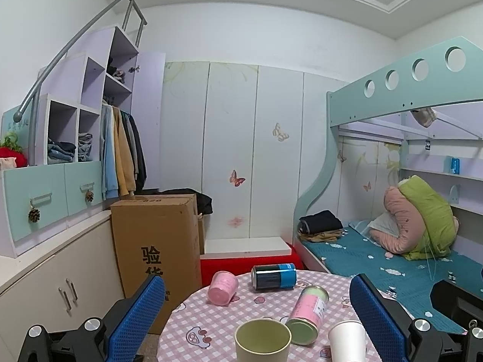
1. Distance from the white paper cup at column 348, row 348 to the small pink cup at column 222, row 287?
30.8cm.
2. Distance from the cardboard box at column 156, row 242 to the dark blue can at column 274, row 276?
76.6cm.
3. How wide should I open the fingers to get around the small pink cup at column 222, row 287?
6.3cm.
4. Please tell me the depth of the small pink cup at column 222, row 287 as seen from the camera.
51.3cm.
